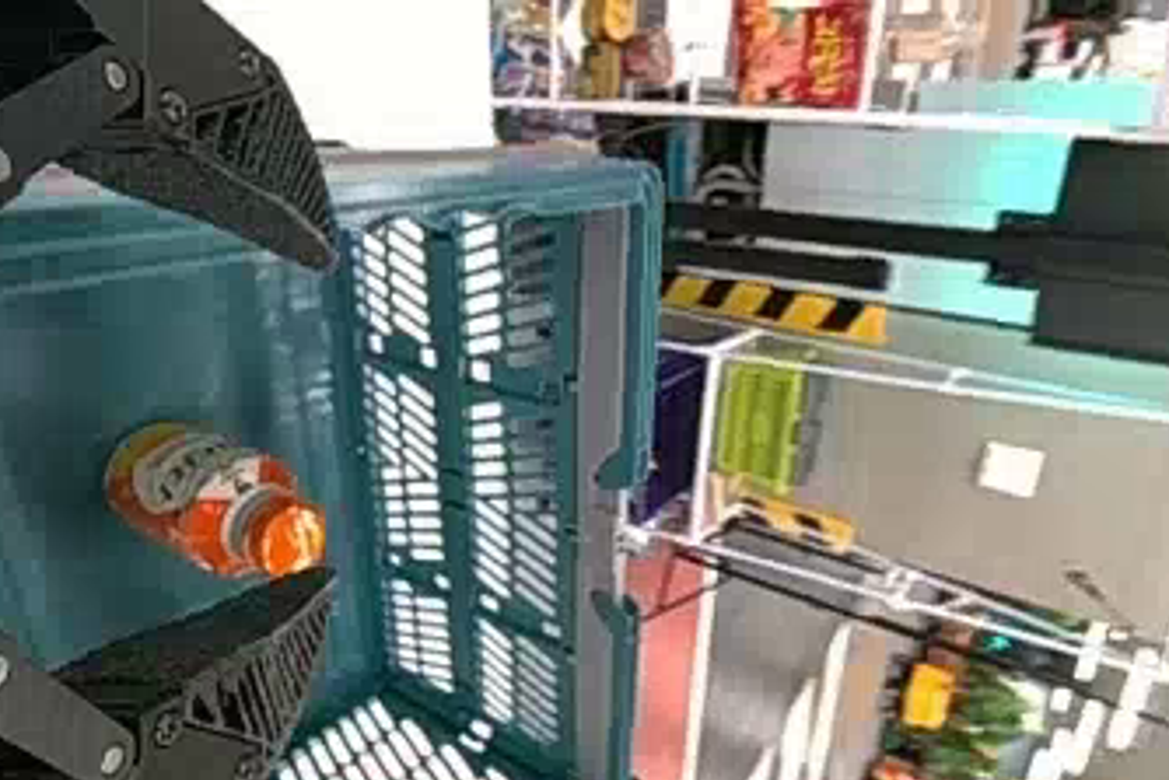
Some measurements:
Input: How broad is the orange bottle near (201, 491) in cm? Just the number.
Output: 6.1
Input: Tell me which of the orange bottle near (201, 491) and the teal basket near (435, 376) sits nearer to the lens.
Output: orange bottle
